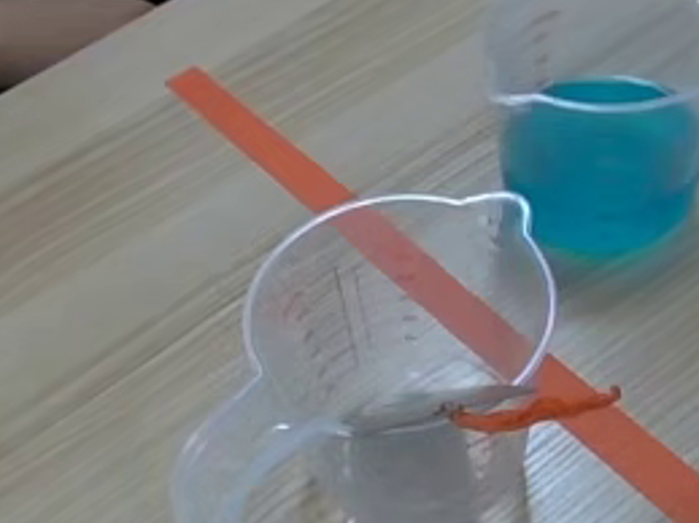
the camera and the spot at (x=31, y=138) less than 25 centimetres apart? Return JSON. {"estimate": false}
Say the depth of the spot at (x=12, y=397). Measure in centimeters. Return JSON. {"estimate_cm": 42.7}
Report the point-to-point distance between the spot at (x=533, y=144) and the spot at (x=12, y=397). Measure in centimeters. Return JSON. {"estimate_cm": 23.0}
How much distance separates the camera from the spot at (x=689, y=57)? Measure in centimeters. Return JSON. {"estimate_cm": 44.2}
Is it the case that the spot at (x=533, y=144) is closer to the camera than the spot at (x=157, y=60)? Return JSON. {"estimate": true}
Based on this photo, what's the distance between the spot at (x=506, y=295) and the spot at (x=354, y=448)? Measure in centimeters. Return JSON. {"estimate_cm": 7.4}
